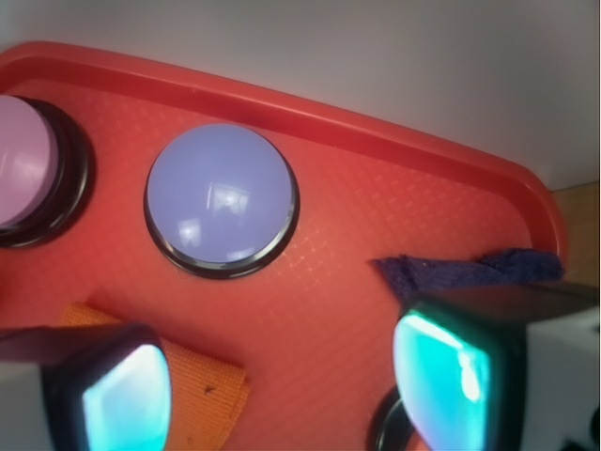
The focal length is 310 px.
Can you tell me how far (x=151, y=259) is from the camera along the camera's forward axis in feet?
0.565

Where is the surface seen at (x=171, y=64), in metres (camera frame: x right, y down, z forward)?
(-0.066, -0.096, 0.174)

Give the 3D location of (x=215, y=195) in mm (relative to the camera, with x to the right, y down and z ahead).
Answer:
(-33, -16, 146)

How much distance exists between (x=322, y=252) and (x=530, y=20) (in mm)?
142

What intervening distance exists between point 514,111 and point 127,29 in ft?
0.678

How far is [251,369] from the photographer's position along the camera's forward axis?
0.564 feet

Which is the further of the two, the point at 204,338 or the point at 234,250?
the point at 204,338

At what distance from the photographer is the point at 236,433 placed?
0.167m

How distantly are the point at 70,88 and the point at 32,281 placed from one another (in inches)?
4.57

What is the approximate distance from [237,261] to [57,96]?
0.501 ft

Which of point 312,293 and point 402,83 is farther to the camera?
point 312,293

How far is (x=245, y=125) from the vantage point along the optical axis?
7.46 inches

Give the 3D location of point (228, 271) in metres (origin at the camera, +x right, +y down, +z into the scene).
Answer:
(-0.029, 0.021, 0.157)

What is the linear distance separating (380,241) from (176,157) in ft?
0.414

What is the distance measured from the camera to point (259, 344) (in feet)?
0.571

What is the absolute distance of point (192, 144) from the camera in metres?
0.150

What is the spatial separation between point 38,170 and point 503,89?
22.8 centimetres

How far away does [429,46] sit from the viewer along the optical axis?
0.129 meters

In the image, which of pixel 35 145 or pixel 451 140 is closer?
pixel 35 145

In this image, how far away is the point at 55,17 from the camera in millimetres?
149

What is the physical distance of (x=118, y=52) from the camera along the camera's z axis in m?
0.170
